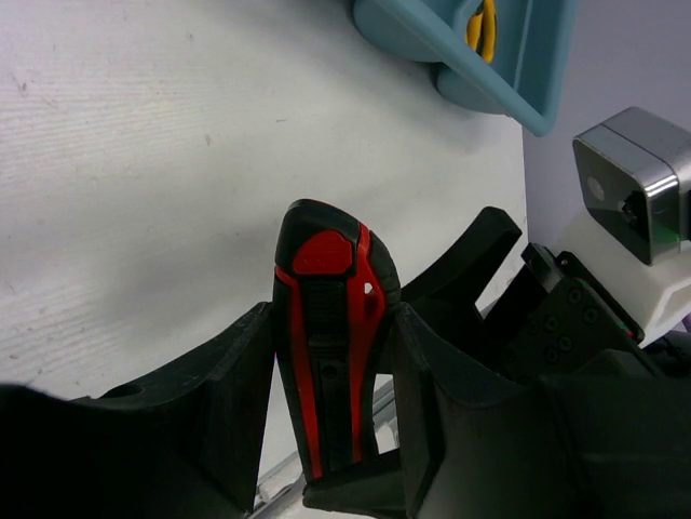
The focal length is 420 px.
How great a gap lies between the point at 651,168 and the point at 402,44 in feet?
0.87

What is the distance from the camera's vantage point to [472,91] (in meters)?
0.41

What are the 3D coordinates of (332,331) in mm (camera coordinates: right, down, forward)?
(-5, 21, 134)

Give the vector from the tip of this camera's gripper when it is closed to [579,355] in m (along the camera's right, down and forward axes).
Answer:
(0.092, 0.017, 0.006)

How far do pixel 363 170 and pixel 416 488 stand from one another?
33.2 cm

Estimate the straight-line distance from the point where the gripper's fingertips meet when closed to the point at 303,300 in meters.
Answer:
0.02

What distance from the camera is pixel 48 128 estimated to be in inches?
8.87

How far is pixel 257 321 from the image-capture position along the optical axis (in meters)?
0.12

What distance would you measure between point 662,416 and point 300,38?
36.0 centimetres

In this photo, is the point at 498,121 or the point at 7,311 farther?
the point at 498,121

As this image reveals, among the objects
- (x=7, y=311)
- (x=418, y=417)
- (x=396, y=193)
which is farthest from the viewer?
(x=396, y=193)

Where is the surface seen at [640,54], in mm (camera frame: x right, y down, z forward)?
(351, -252, 500)

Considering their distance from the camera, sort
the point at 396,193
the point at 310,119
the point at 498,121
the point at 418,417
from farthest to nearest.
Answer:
1. the point at 498,121
2. the point at 396,193
3. the point at 310,119
4. the point at 418,417

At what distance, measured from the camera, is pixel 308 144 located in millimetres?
347

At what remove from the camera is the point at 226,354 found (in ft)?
0.31

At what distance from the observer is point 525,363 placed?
175 millimetres

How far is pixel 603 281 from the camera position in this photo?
0.16 metres

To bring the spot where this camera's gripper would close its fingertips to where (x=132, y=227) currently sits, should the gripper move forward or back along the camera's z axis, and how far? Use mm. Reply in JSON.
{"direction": "forward", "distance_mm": 110}

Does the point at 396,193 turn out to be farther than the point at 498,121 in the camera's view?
No

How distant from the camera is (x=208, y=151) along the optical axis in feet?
0.95

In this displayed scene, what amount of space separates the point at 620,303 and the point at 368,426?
10.7cm

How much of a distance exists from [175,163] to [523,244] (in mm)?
531

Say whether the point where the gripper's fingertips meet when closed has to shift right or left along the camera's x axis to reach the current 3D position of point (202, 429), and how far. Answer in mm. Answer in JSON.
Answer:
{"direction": "left", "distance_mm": 20}

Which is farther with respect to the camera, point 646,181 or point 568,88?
point 568,88

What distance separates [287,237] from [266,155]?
0.21m

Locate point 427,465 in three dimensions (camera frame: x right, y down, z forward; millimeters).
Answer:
(15, 37, 77)

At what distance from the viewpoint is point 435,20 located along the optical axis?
295mm
